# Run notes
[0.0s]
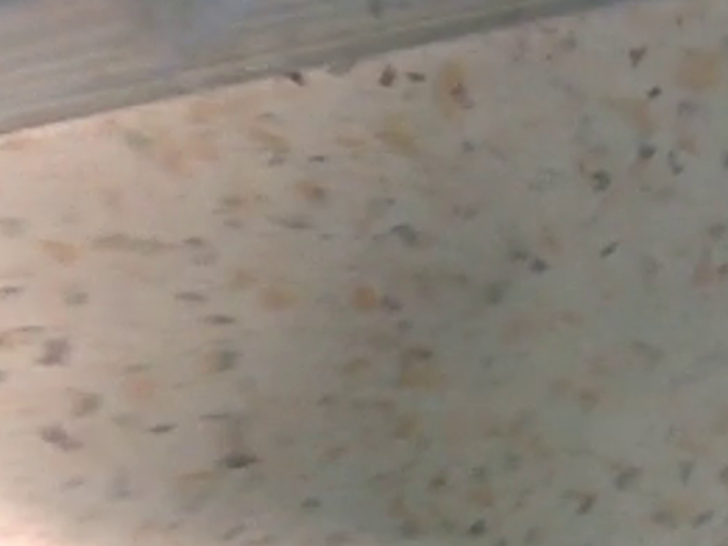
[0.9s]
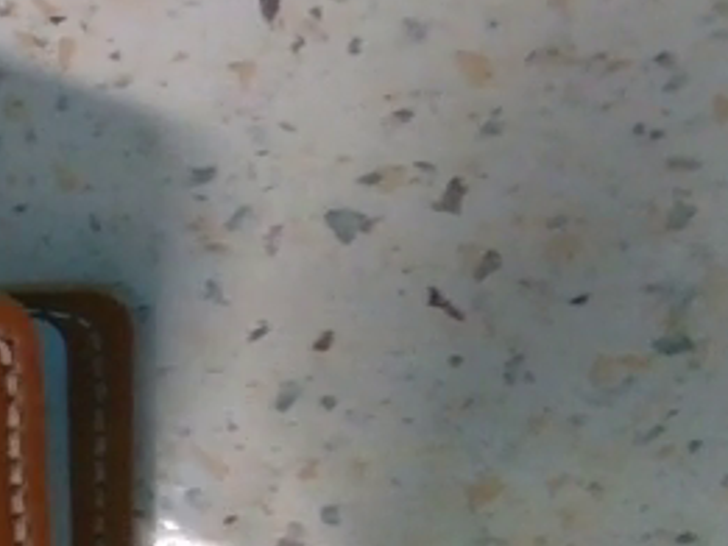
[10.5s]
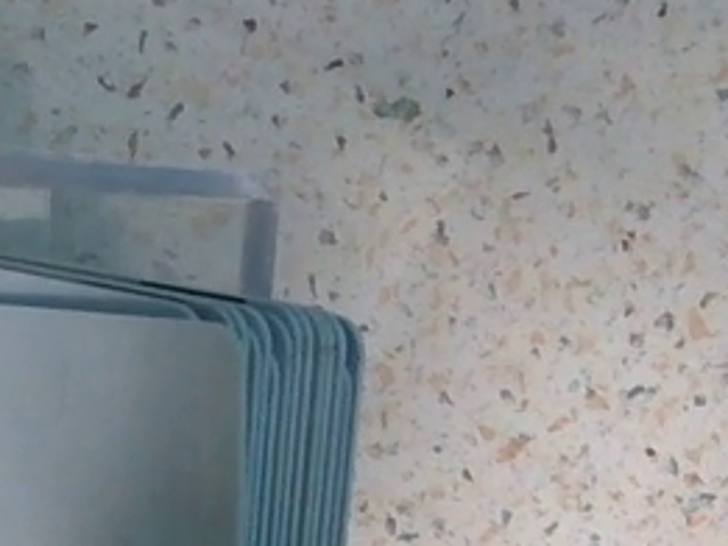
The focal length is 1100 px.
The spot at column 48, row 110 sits 152 mm from the camera.
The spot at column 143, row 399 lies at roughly 82 mm from the camera.
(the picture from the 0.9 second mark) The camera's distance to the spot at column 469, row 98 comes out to 104 mm.
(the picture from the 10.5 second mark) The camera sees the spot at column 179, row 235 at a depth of 161 mm.
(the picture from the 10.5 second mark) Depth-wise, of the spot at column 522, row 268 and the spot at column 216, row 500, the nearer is the spot at column 216, row 500.
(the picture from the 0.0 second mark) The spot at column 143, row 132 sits 121 mm from the camera.
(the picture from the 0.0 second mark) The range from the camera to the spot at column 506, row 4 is 119 mm.
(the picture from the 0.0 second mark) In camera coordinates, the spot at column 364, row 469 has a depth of 123 mm.
